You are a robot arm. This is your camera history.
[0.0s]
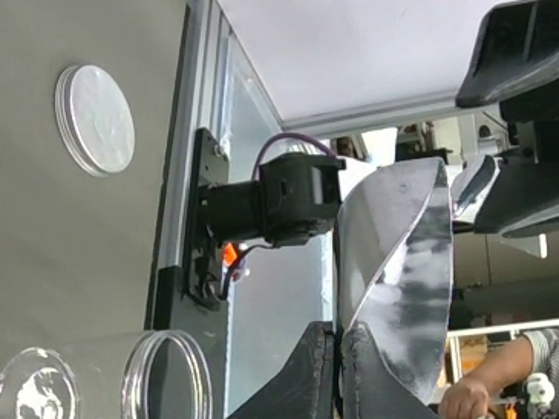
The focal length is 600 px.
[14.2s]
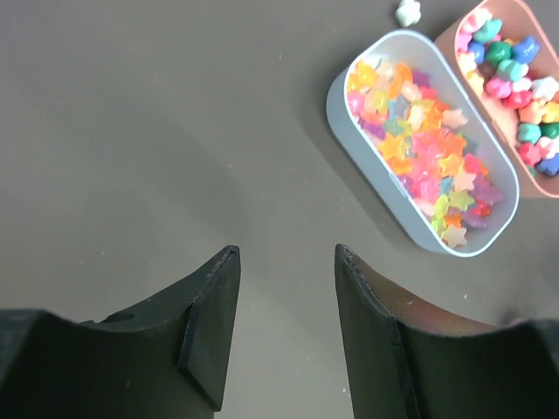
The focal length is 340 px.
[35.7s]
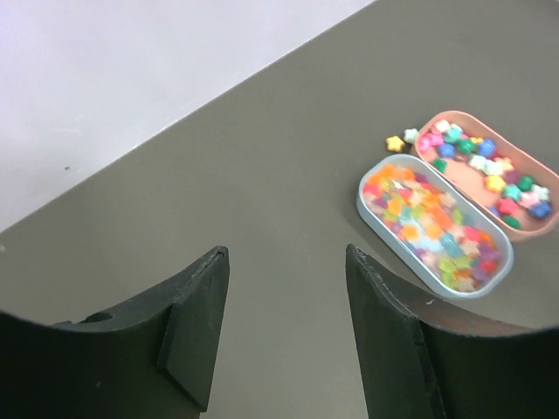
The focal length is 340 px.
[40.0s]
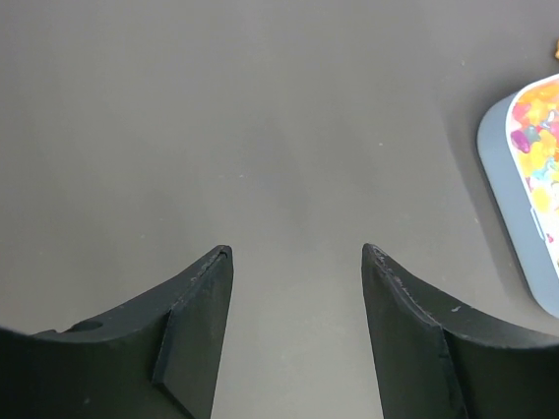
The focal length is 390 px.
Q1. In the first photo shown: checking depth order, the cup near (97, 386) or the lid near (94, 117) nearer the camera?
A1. the cup

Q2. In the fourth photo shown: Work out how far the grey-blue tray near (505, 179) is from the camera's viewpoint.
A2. approximately 28.9cm

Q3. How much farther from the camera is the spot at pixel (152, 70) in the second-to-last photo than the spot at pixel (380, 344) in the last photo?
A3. 33.2cm

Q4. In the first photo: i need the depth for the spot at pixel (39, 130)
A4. approximately 43.0cm

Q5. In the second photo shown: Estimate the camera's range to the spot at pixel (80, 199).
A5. approximately 23.4cm

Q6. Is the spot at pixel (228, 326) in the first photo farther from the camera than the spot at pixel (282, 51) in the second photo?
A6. yep

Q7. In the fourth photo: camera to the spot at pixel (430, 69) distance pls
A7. approximately 30.9cm

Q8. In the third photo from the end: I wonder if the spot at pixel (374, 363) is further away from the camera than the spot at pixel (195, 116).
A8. nope

